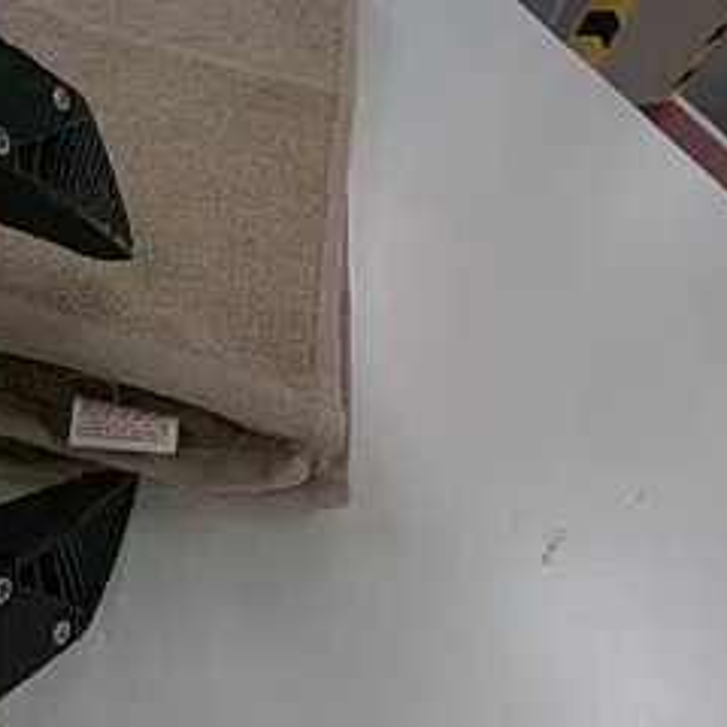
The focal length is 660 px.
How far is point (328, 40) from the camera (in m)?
0.376
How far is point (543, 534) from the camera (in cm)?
23.4
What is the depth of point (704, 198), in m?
0.436
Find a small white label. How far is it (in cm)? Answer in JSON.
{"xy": [122, 428], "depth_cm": 18.3}
